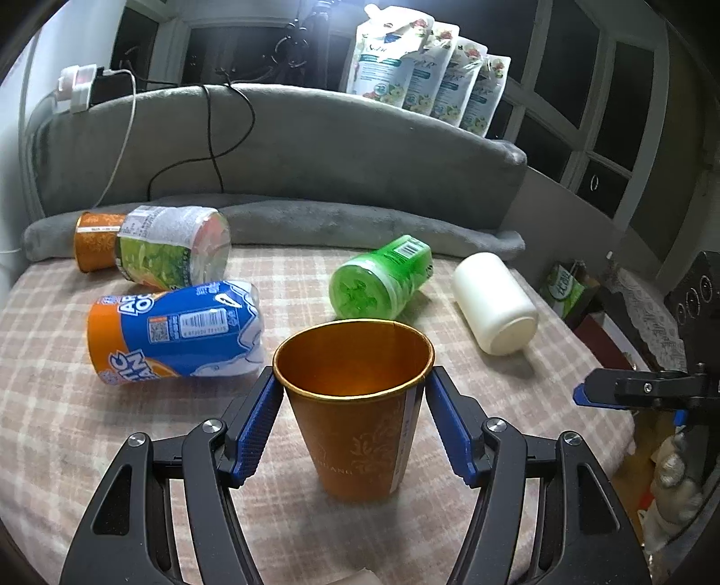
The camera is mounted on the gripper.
(1) Which of pixel (296, 398) and pixel (553, 453) is at the greater distance from the camera?
Solution: Pixel (296, 398).
(2) Pixel (451, 111) nearer to the lens than pixel (254, 109)?
Solution: Nope.
(3) Distance between pixel (296, 398) and pixel (474, 201) please
Solution: Roughly 17.6 inches.
(4) Need to know how much deeper pixel (474, 201) is than pixel (402, 430).
Solution: Roughly 12.6 inches.
(5) Camera distance of pixel (115, 293)?
Solution: Roughly 8.1 inches.
